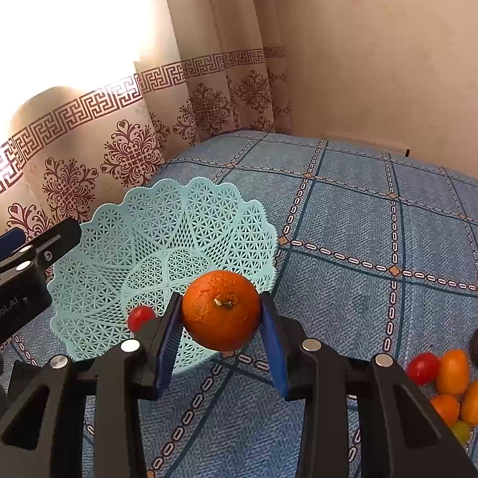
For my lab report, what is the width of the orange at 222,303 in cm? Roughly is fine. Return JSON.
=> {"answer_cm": 4}
